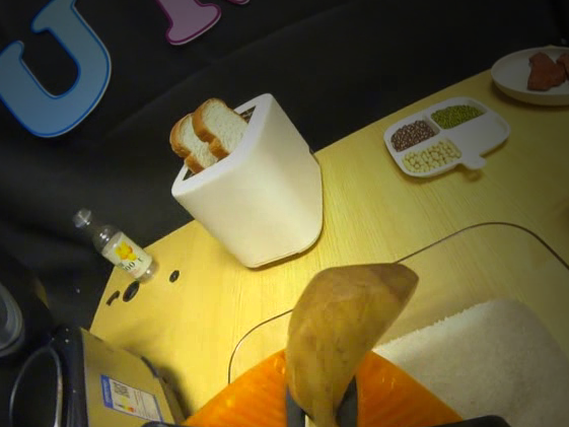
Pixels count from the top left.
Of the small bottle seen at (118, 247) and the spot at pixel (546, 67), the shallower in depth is the spot at pixel (546, 67).
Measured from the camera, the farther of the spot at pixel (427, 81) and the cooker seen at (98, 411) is the spot at pixel (427, 81).
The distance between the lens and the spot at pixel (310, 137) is 26 inches.
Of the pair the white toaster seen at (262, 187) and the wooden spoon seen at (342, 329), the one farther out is the white toaster.
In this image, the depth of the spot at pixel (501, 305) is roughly 8 inches.
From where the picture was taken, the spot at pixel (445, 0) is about 19 inches away.
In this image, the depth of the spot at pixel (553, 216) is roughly 9 inches.
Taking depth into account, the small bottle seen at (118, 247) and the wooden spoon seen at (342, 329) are 22 inches apart.
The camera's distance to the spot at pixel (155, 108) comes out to 23 inches.
